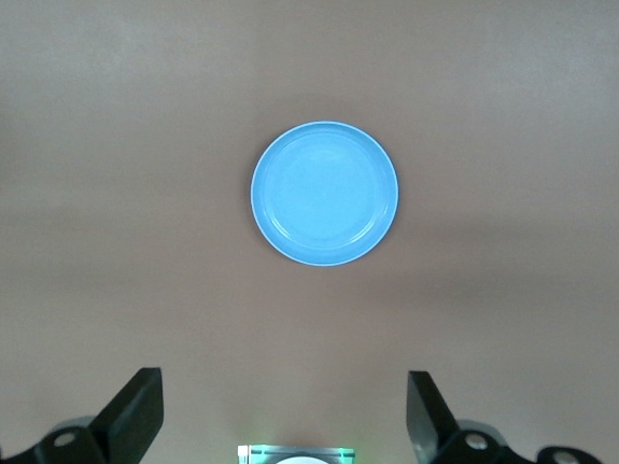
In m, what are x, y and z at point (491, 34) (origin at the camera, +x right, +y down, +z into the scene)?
(0.236, -0.255, 0.529)

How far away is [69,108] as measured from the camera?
1.809 ft

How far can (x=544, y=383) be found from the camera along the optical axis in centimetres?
66.1

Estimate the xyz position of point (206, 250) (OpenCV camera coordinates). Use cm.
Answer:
(-14.9, 2.6, 60.4)

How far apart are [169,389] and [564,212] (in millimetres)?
656

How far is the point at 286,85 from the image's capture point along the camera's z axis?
545mm

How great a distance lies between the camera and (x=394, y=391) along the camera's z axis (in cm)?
66.6

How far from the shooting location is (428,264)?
2.005 feet

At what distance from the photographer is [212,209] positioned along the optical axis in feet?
1.931

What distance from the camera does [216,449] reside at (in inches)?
27.32

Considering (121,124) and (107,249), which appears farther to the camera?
(107,249)

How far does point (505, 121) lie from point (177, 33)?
0.448 m

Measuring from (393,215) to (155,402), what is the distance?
45.8cm

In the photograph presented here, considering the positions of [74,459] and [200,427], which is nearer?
[74,459]

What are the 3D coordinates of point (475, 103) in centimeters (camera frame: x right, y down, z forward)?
(22.3, -17.2, 55.1)

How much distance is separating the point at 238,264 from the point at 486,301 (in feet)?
1.233

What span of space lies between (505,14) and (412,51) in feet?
0.412

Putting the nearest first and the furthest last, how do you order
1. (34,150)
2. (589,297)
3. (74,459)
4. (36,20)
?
(74,459)
(36,20)
(34,150)
(589,297)

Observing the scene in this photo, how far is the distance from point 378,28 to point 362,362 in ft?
1.579

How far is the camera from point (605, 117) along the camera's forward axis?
0.556 m

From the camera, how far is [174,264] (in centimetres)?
61.0

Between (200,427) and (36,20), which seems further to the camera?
(200,427)

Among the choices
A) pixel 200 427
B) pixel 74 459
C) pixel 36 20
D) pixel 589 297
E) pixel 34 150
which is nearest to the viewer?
pixel 74 459
